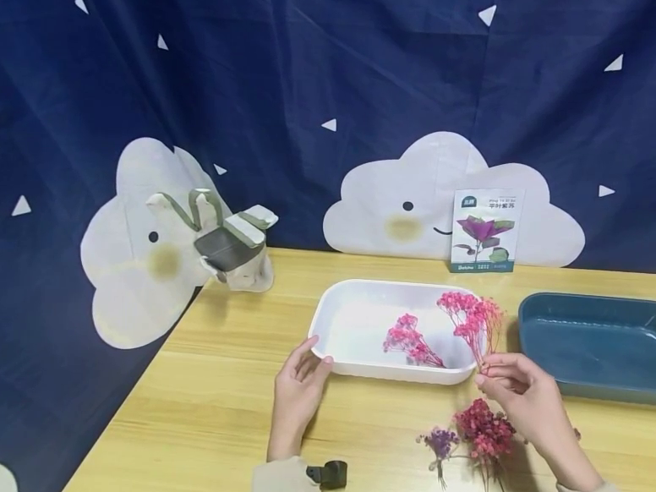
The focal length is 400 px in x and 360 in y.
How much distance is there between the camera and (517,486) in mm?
407

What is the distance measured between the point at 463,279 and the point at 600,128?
0.331m

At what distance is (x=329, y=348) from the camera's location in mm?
574

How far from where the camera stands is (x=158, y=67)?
662 millimetres

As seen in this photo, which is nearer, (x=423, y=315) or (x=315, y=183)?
(x=423, y=315)

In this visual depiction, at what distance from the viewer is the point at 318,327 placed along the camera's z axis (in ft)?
1.924

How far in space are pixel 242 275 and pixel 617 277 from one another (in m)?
0.646

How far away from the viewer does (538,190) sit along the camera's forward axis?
0.596 meters

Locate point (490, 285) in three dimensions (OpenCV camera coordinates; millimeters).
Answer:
(284, 76, 660)

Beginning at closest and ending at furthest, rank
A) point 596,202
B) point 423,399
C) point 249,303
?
point 423,399 → point 596,202 → point 249,303

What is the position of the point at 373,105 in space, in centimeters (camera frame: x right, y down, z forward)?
(6.8, -22.8, 59.3)

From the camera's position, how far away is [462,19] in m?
0.475

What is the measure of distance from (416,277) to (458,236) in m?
0.109

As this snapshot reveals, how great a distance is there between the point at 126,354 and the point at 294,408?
28.2cm

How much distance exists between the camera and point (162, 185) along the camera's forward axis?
648 mm

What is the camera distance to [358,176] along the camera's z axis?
2.194 feet

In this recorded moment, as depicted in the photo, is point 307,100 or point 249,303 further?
point 249,303

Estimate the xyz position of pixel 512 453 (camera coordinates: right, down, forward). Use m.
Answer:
(0.212, 0.269, 0.420)

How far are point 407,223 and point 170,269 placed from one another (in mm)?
394

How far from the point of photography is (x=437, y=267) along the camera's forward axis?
2.326 ft

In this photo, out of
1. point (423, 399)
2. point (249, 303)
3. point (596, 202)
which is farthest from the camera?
point (249, 303)

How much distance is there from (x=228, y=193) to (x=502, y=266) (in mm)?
515
